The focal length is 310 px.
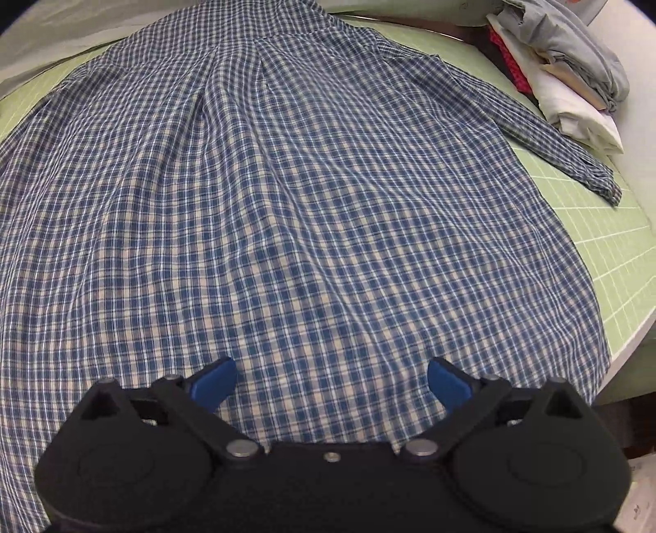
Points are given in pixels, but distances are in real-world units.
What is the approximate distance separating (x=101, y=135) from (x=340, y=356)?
11.71 inches

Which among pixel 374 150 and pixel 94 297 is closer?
pixel 94 297

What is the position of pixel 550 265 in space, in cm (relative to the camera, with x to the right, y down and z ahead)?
(20.4, -1.6, 23.8)

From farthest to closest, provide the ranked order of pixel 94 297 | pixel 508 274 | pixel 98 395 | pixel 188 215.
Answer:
pixel 508 274
pixel 188 215
pixel 94 297
pixel 98 395

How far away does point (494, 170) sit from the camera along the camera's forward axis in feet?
0.900

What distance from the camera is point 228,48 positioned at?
0.876 ft

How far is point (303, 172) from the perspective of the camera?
21.6cm

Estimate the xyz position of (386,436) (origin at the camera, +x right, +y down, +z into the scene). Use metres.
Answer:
(0.029, 0.087, 0.156)

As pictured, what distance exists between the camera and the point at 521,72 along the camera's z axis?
1.374ft

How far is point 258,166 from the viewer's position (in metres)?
0.192

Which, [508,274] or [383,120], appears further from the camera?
[383,120]

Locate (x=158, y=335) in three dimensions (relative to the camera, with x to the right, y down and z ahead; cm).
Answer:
(-10.2, 3.1, 15.3)

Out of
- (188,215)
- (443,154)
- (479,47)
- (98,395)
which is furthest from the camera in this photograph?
(479,47)

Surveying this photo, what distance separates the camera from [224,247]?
0.182 m

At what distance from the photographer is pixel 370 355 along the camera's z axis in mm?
168

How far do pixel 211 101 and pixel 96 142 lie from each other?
0.122 metres

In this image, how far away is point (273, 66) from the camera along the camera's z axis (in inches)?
10.77

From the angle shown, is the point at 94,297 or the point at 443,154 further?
the point at 443,154

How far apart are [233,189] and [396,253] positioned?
121 millimetres

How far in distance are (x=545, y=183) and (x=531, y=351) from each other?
9.32 inches

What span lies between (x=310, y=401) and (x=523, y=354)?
0.158 meters

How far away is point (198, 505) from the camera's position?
0.037 metres

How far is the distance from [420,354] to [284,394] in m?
0.084
